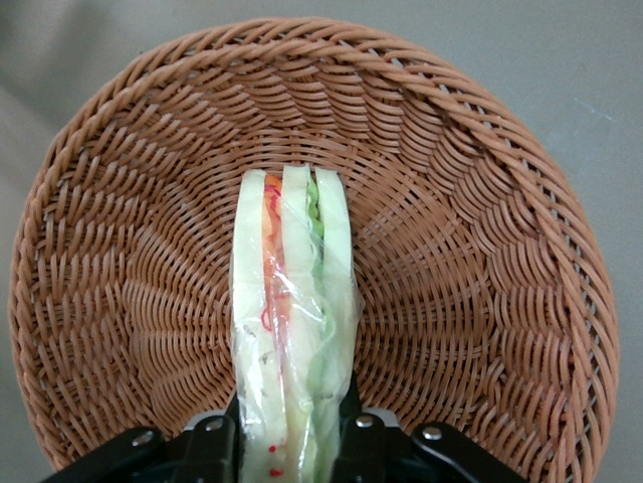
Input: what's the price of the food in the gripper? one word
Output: Unknown
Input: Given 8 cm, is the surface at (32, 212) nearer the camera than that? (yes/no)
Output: no
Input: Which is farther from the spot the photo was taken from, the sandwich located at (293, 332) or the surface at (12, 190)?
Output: the surface at (12, 190)
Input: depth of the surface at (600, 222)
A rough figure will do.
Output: ~20 cm
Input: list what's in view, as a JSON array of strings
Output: ["wrapped sandwich", "round wicker basket", "black gripper fingers", "grey surface"]
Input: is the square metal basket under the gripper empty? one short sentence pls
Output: The basket is round and woven wicker, not square metal, and there's a sandwich over it.
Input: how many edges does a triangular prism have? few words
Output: Nine edges
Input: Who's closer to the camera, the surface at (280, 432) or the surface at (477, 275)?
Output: the surface at (280, 432)
